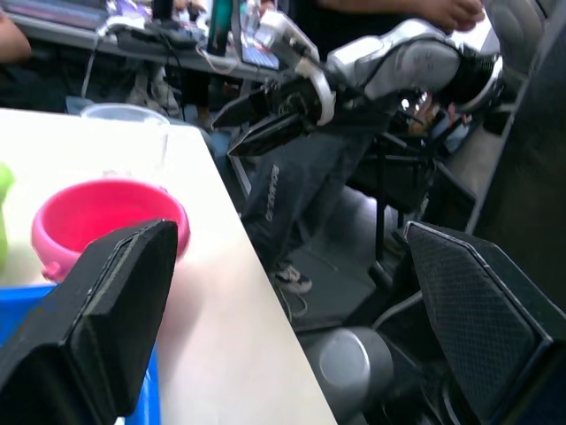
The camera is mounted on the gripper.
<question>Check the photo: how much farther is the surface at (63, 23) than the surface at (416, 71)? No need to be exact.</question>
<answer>About 513 millimeters</answer>
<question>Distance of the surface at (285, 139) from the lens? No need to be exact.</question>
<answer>About 348 millimeters</answer>
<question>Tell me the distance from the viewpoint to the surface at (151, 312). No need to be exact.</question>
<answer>About 77 millimeters</answer>
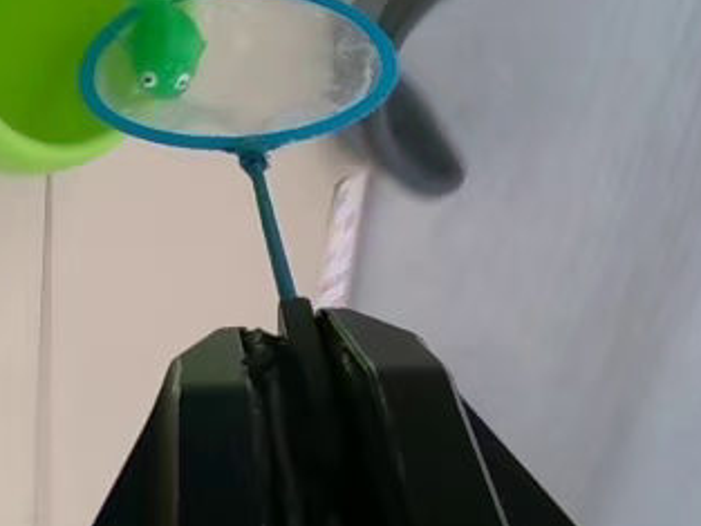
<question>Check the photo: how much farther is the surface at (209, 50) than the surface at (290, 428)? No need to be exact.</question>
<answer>About 149 millimeters</answer>
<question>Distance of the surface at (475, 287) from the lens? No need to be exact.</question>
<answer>About 702 millimeters</answer>
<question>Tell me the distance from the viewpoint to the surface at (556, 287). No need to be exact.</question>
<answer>About 740 millimeters</answer>
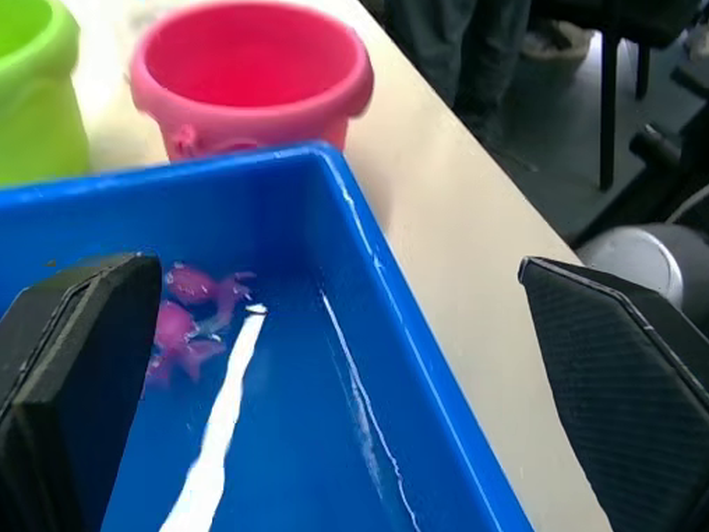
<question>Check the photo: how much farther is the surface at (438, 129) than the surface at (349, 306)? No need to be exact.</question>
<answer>About 159 millimeters</answer>
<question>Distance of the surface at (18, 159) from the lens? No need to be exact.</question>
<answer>About 246 millimeters</answer>
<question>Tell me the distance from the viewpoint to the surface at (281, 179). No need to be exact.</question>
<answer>About 211 millimeters</answer>
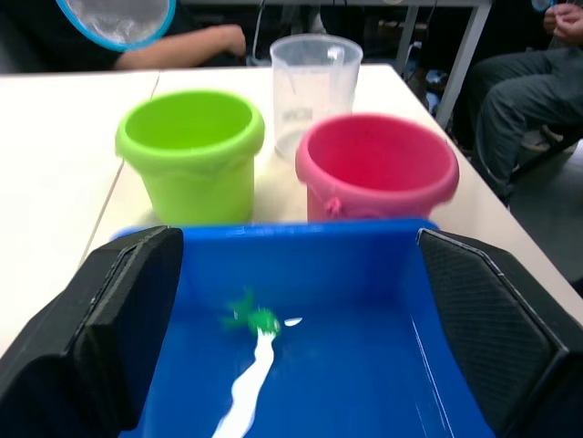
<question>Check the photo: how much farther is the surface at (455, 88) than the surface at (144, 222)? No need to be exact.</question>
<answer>About 797 millimeters</answer>
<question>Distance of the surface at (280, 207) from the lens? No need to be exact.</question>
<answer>About 335 millimeters</answer>
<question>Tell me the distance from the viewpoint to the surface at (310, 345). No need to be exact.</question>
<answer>About 216 millimeters</answer>
